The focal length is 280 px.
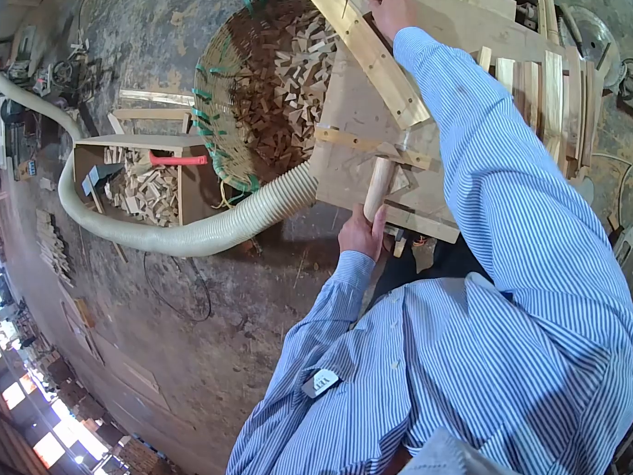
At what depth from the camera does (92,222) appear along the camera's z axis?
1.381 meters

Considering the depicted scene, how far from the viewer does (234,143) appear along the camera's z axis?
42.99 inches

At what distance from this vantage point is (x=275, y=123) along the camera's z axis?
1.154 m

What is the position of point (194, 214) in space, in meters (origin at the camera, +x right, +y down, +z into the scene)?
(-0.578, -0.105, 1.256)

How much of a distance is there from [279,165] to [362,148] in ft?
2.226

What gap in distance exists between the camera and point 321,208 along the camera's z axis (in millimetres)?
1549

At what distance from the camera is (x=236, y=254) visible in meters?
1.769

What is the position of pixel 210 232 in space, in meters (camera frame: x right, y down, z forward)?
(-0.370, -0.015, 0.941)

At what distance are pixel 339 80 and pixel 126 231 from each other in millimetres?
1288

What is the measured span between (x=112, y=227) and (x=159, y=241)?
476mm

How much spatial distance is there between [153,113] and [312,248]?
59.68 inches

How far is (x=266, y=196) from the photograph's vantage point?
2.967ft

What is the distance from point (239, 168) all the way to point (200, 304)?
59.48 inches

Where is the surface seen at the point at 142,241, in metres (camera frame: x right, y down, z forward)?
(-0.857, 0.028, 1.206)

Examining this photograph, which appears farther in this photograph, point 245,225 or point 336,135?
point 245,225

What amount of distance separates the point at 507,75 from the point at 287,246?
1448 mm

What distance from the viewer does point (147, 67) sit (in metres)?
1.598

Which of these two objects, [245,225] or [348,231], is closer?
[348,231]

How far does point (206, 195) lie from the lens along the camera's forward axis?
1.336 meters

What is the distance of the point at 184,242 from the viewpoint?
1.031 metres
